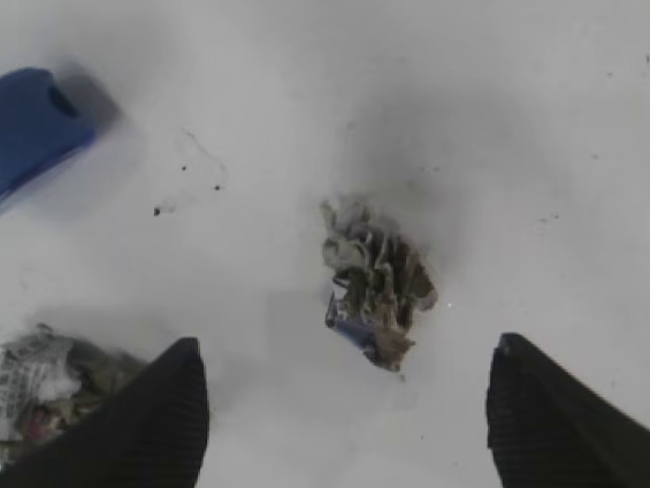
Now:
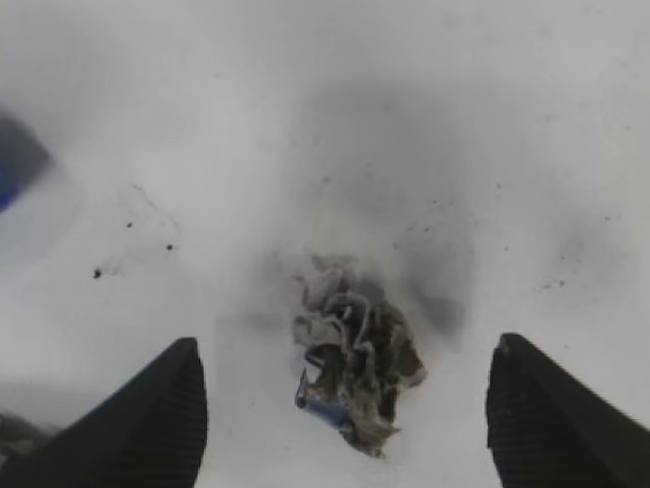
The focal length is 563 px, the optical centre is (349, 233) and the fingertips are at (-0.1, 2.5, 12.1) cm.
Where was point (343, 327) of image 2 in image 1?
[365, 250]
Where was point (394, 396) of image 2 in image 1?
[409, 309]
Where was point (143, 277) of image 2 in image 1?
[194, 215]
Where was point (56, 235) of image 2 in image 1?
[123, 178]
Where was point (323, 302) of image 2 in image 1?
[348, 229]
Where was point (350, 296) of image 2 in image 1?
[371, 224]
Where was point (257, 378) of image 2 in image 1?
[291, 302]
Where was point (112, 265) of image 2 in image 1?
[169, 204]
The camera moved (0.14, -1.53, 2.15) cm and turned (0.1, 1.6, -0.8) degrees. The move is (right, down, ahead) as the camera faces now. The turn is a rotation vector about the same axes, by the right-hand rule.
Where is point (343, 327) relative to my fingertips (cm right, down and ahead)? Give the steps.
Same point in image 1: (365, 250)
Lens distortion: small
With the camera's turn undone = (365, 250) rotated by (-0.1, -1.6, 0.8) degrees = (349, 251)
Disparity in y = 251 − 327 = -76 px
Pixels from centre = 251 − 233 = 18 px
Depth = (focal length × move down − pixels from centre × move ahead) ÷ disparity = (563 × (-1.53) − 18 × 2.15) ÷ (-76) = (-861.39 − 38.7) ÷ (-76) = -900.09 ÷ (-76) = 11.8 cm
Right of the camera = (x − centre x) × depth ÷ focal length = (343 − 349) × 11.8 ÷ 563 = -0.1 cm
Down from the camera = (y − centre y) × depth ÷ focal length = (327 − 233) × 11.8 ÷ 563 = 2.0 cm
Offset = (right, down, depth) − fingertips = (-0.1, 2.0, 11.8) − (-0.1, 2.5, 12.1) = (0.0, -0.5, -0.3) cm
If I closed now, would that point be between the fingertips? yes
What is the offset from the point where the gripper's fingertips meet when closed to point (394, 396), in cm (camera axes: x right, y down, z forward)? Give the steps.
Same point in image 1: (409, 309)
Lens distortion: small
With the camera's turn undone = (409, 309) rotated by (-0.1, -1.6, 0.8) degrees = (392, 311)
Disparity in y = 311 − 396 = -85 px
Pixels from centre = 311 − 233 = 78 px
Depth = (focal length × move down − pixels from centre × move ahead) ÷ disparity = (563 × (-1.53) − 78 × 2.15) ÷ (-85) = (-861.39 − 167.7) ÷ (-85) = -1029.09 ÷ (-85) = 12.1 cm
Right of the camera = (x − centre x) × depth ÷ focal length = (394 − 349) × 12.1 ÷ 563 = 1.0 cm
Down from the camera = (y − centre y) × depth ÷ focal length = (396 − 233) × 12.1 ÷ 563 = 3.5 cm
Offset = (right, down, depth) − fingertips = (1.0, 3.5, 12.1) − (-0.1, 2.5, 12.1) = (1.1, 1.0, 0.0) cm
If I closed now, would that point be between the fingertips? yes
